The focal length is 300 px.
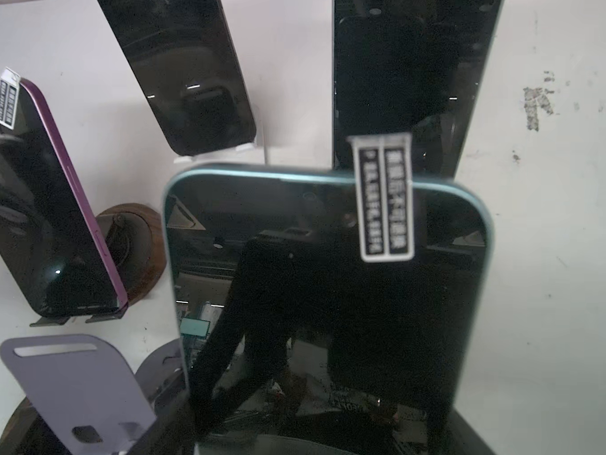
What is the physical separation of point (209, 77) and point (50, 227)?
0.139 metres

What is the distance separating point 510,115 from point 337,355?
28.7cm

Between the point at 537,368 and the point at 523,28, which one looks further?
the point at 523,28

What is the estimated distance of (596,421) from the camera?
0.577 ft

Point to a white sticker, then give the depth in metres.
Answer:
(387,198), 0.060 metres

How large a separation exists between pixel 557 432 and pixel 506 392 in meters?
0.032

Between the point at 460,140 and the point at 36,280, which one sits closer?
the point at 460,140

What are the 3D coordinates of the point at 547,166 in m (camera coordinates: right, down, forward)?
(0.200, -0.046, 0.242)

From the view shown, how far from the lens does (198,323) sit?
7.9 cm

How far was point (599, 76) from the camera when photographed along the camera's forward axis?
0.265 meters

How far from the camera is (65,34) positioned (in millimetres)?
424

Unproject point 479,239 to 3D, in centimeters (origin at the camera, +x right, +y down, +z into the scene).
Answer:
(3.5, 0.2, 5.9)

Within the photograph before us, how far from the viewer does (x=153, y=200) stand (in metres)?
0.291

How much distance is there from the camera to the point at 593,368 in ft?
0.609

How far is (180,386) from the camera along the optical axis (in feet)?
0.686

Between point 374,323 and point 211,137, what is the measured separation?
0.211 meters

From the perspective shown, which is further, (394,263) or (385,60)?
(385,60)

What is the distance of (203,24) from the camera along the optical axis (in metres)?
0.195
